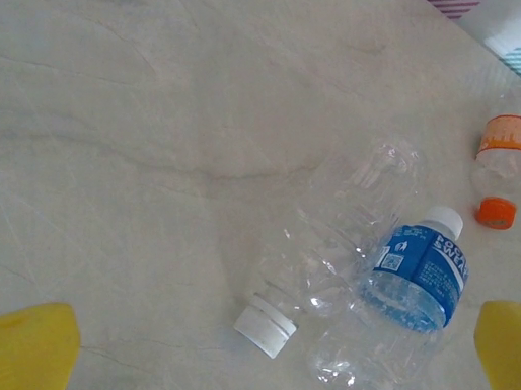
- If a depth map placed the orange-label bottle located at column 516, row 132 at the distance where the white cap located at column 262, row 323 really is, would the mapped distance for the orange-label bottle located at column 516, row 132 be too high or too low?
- too low
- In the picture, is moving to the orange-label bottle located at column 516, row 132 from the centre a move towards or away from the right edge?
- towards
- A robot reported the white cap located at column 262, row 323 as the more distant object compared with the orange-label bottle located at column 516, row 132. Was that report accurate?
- no
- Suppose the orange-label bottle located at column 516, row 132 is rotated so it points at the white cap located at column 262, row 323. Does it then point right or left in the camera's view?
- left
